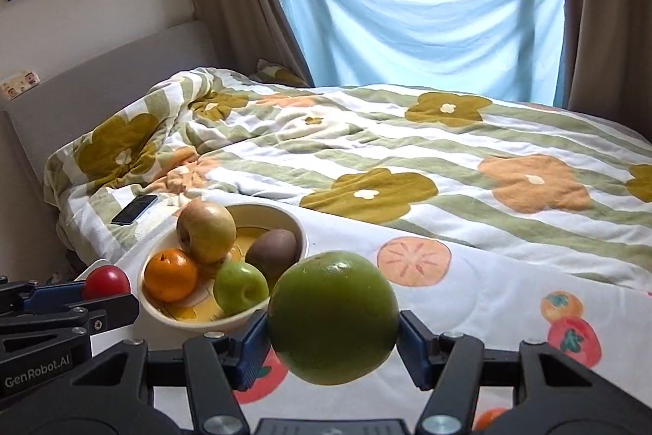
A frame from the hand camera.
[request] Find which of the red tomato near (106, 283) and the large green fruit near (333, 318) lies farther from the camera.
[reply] The more distant is the red tomato.
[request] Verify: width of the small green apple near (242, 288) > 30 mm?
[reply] yes
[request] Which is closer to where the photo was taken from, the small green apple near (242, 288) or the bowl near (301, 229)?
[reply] The nearer one is the small green apple.
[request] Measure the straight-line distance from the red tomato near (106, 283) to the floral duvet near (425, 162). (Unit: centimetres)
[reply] That's roughly 82.8 cm.
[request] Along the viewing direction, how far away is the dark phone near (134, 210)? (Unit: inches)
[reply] That's 36.5 in.
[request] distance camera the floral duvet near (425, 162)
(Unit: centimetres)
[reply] Approximately 90.0 cm.
